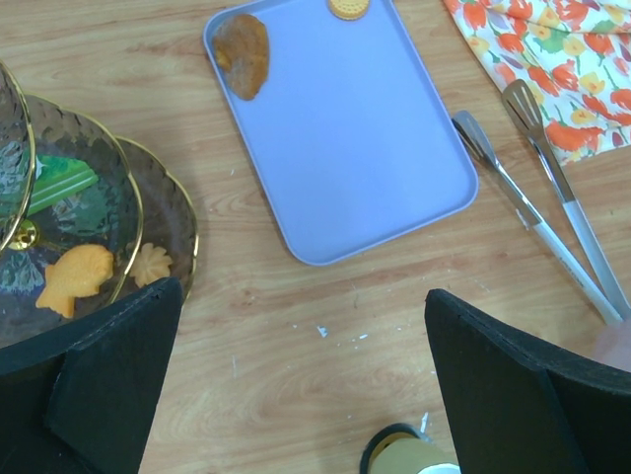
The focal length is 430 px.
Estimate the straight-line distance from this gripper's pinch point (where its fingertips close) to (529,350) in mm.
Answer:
77

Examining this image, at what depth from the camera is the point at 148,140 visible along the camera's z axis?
1.478 ft

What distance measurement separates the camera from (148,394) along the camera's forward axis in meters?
0.118

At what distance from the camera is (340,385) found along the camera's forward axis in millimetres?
421

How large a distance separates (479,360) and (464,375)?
10 millimetres

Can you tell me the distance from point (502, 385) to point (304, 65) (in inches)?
17.82

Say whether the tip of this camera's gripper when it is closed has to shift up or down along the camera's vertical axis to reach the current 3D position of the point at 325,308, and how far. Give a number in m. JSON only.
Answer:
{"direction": "down", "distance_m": 0.053}

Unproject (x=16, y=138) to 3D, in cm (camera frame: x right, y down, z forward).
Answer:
(-14.3, -4.7, 19.8)

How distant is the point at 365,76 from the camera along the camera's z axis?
1.593 feet

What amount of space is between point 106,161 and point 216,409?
24.8 cm

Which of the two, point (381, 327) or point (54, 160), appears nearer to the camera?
point (54, 160)

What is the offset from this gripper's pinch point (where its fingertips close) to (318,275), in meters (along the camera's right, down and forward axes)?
(0.008, 0.019, 0.292)

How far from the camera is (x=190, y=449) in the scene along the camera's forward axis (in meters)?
0.396

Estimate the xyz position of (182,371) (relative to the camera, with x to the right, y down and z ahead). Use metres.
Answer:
(-0.130, 0.131, 0.409)

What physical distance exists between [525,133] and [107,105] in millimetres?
467

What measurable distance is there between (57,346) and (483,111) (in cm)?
50.7

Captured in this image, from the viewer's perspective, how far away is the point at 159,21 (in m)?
0.478

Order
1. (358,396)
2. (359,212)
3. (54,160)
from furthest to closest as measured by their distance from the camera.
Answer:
(359,212), (358,396), (54,160)

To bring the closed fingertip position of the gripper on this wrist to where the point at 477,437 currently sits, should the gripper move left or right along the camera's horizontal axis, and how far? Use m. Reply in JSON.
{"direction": "right", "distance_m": 0.044}

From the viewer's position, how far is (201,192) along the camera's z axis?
445 mm

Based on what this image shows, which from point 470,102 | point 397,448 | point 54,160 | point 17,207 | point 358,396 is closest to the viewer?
point 17,207

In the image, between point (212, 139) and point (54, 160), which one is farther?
point (212, 139)

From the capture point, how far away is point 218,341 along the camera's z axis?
0.418 m

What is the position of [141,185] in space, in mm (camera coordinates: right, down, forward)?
(-174, -51, 419)

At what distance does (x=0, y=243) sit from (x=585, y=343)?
20.36 inches

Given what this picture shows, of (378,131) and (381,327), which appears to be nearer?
(381,327)

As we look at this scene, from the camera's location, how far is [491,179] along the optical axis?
18.87 inches
